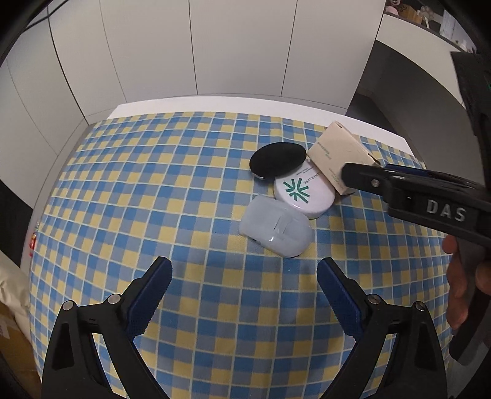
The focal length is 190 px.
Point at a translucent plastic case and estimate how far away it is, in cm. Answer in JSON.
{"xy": [276, 230], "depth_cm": 13.7}
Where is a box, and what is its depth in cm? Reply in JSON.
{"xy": [338, 153], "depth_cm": 13.5}
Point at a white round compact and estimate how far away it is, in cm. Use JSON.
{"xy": [303, 189], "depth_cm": 15.0}
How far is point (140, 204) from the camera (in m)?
0.156
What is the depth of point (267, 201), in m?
0.144
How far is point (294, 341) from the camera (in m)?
0.109
